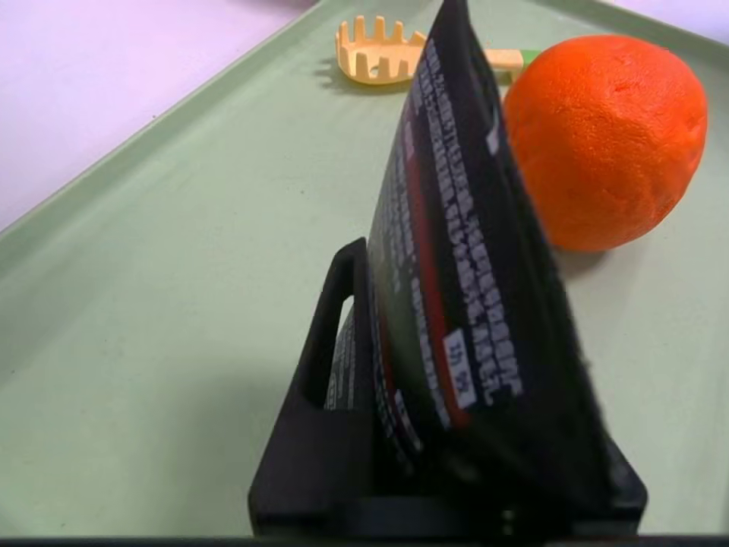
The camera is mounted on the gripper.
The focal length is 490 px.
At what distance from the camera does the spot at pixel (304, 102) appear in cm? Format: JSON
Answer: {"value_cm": 25.0}
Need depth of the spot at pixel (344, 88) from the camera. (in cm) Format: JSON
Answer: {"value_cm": 25.8}
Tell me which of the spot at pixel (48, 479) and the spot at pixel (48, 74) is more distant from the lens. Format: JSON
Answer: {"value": "spot at pixel (48, 74)"}
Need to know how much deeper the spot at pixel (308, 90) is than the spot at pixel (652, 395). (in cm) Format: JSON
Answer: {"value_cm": 8.4}
